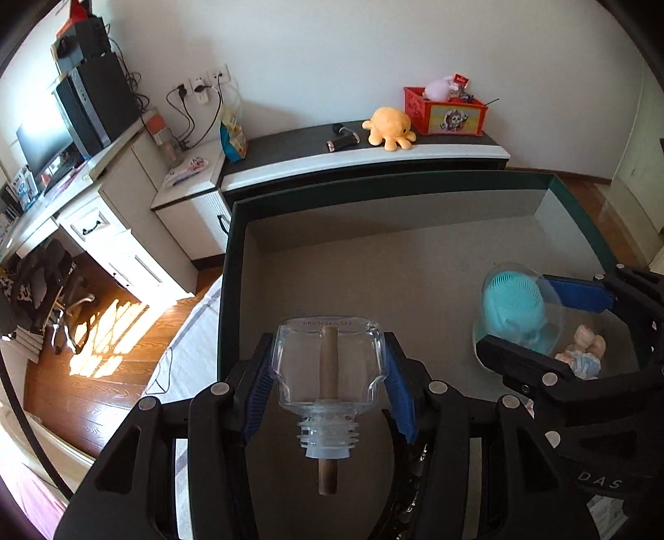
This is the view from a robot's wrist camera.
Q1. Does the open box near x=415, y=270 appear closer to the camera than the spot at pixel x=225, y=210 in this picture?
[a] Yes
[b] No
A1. [a]

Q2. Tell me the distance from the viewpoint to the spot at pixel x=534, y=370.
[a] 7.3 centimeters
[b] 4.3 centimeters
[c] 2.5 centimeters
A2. [a]

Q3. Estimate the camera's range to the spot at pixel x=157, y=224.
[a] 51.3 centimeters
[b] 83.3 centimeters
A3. [b]

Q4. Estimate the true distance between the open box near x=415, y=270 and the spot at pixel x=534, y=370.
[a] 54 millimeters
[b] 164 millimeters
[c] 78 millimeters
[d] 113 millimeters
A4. [d]

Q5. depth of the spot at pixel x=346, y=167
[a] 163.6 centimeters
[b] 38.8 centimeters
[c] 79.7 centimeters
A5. [c]

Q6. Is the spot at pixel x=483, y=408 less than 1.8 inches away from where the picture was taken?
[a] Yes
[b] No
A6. [b]

